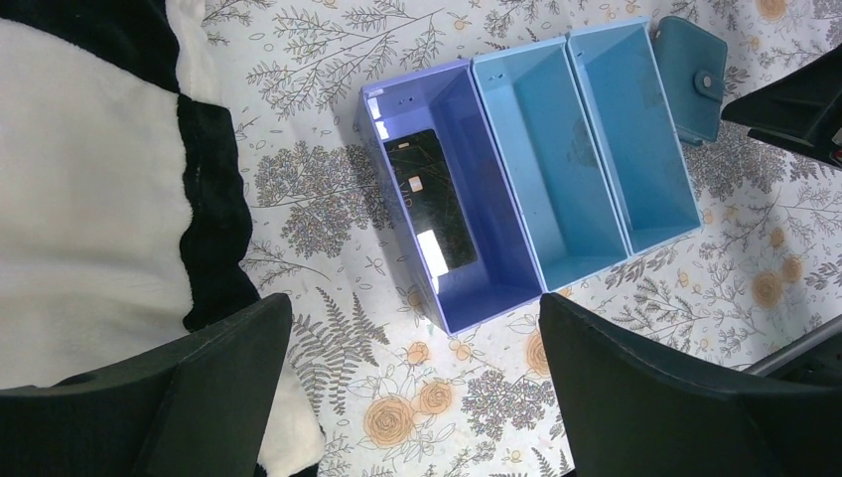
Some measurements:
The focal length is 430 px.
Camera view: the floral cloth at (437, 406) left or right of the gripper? right
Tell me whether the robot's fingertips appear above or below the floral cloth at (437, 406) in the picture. above
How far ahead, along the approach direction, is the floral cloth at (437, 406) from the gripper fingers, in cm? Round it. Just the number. 4
